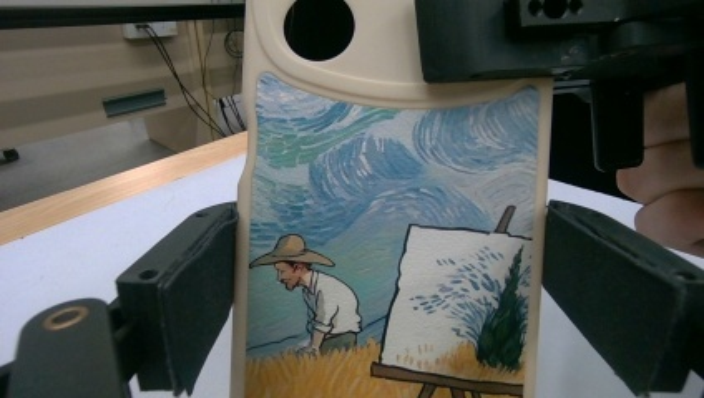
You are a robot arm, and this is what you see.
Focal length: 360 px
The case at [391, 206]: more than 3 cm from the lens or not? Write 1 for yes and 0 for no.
1
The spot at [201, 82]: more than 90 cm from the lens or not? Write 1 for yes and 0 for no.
1
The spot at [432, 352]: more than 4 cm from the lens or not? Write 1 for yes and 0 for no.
1
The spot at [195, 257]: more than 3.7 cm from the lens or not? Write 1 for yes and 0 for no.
1
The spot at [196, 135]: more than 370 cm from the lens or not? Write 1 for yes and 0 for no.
0
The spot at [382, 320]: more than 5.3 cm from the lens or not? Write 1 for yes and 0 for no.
1
